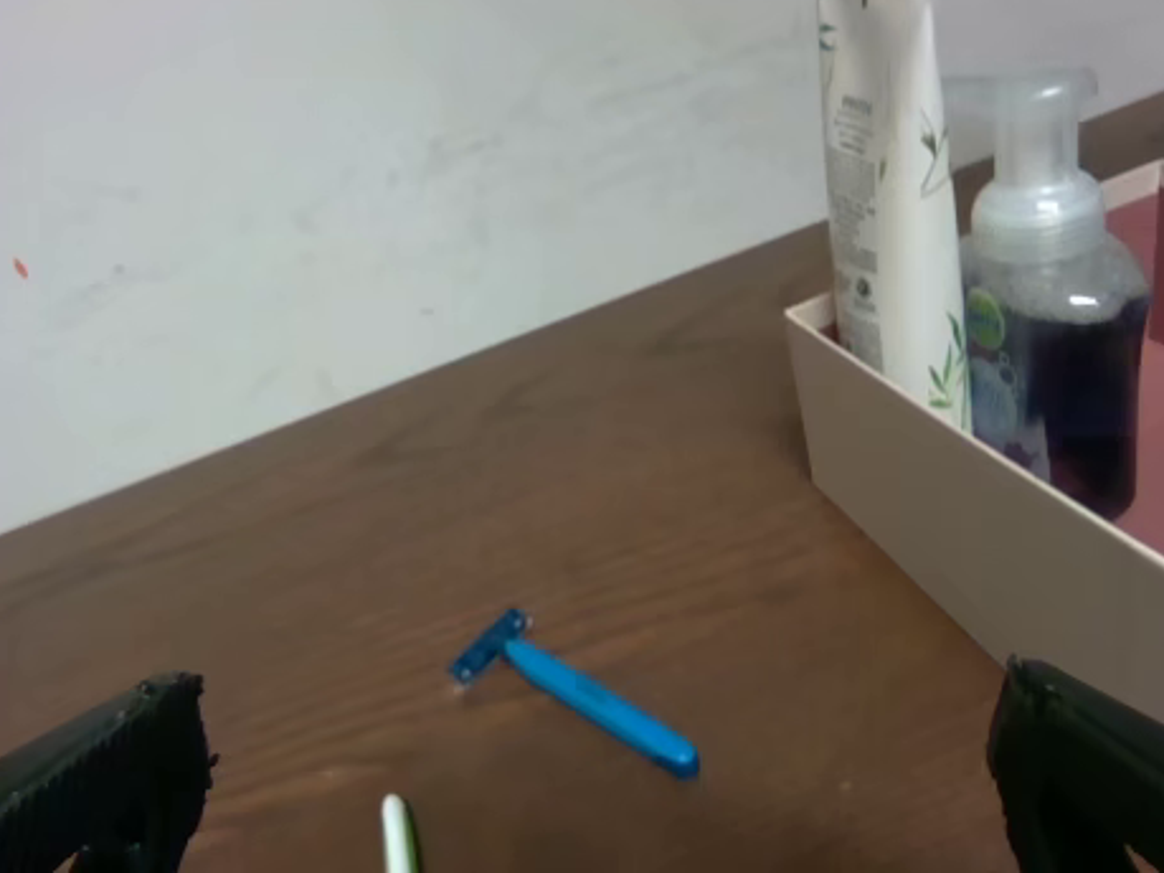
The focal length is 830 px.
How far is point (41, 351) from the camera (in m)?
0.549
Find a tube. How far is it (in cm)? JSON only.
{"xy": [893, 224], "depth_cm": 29.0}
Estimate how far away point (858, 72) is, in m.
0.285
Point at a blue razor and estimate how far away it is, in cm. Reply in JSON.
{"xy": [640, 732], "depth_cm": 28.5}
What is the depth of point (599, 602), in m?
0.363
